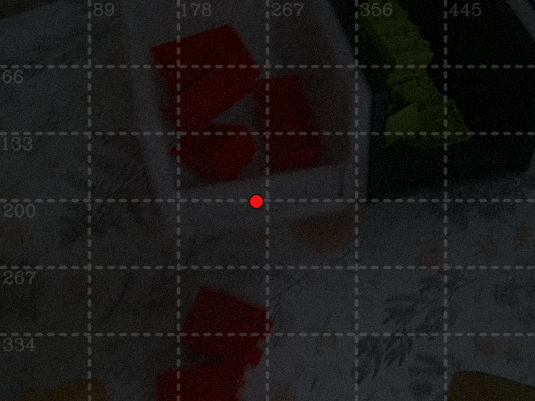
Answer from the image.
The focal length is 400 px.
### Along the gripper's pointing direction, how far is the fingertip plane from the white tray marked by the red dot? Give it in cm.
14.7 centimeters

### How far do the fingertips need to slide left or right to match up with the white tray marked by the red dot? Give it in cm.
1.0 centimeters to the left

